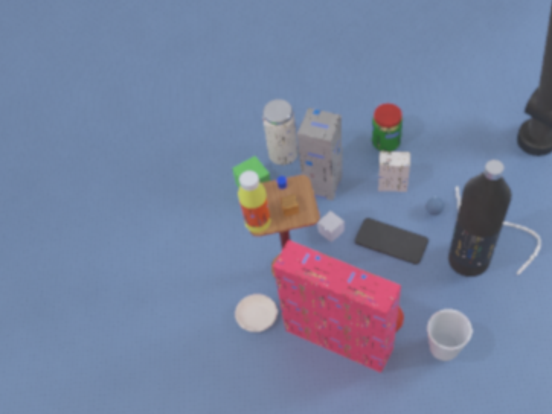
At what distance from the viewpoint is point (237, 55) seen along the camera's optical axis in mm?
1893

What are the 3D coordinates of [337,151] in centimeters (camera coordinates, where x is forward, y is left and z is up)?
(153.8, -12.9, 11.3)

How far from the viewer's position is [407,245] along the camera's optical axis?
152.7cm

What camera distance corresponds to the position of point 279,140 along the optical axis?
1.610 meters

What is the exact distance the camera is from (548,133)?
159.9 cm

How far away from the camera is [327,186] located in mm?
1581

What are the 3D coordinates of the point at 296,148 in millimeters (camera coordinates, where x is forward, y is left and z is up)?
(1667, -47, 129)

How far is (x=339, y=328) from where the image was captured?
1.307 metres

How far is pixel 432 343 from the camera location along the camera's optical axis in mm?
1336

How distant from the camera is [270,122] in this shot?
5.160 feet

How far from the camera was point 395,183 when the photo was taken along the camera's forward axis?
62.75 inches

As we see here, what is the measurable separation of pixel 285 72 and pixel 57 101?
561 mm

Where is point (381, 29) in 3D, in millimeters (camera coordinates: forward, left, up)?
(1902, -270, 445)
